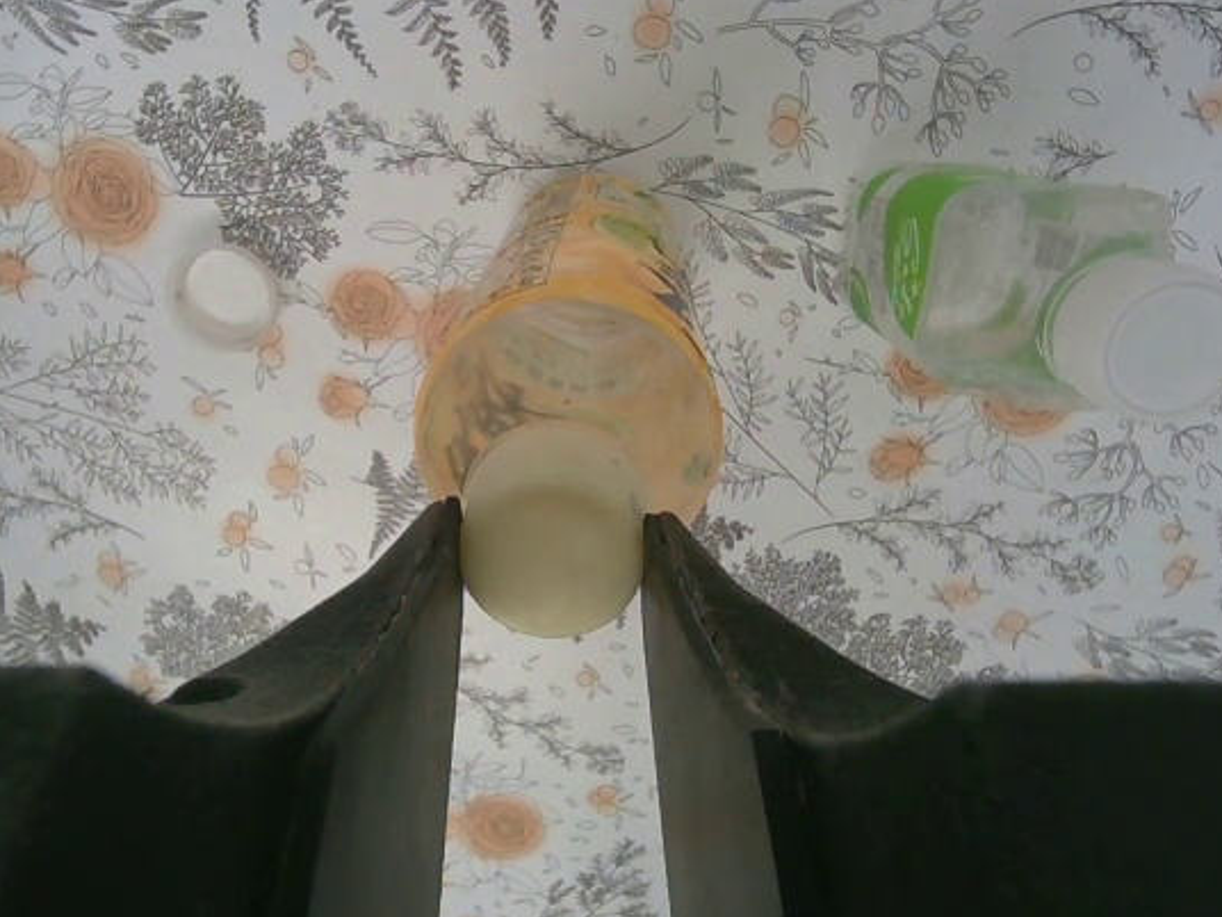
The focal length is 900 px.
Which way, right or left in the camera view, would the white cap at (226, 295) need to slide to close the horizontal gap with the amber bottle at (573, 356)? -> right
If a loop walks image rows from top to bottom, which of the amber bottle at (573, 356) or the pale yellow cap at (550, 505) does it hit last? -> the pale yellow cap
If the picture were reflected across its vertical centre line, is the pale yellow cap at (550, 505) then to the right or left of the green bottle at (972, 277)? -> right
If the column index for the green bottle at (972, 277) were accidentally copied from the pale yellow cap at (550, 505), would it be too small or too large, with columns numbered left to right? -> too small
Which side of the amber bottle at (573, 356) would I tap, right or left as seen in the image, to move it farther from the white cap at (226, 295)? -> left
